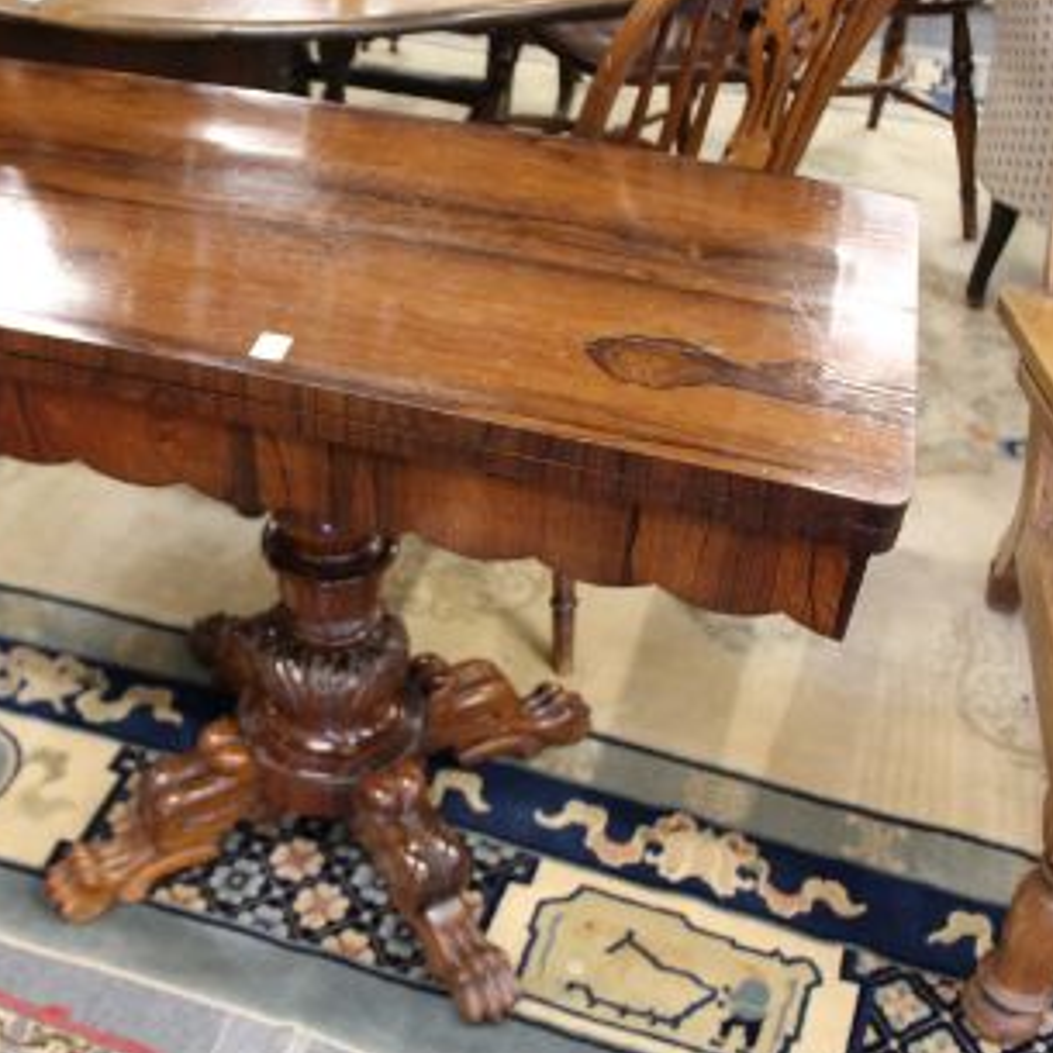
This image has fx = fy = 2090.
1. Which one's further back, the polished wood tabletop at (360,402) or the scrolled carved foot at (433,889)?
The scrolled carved foot.
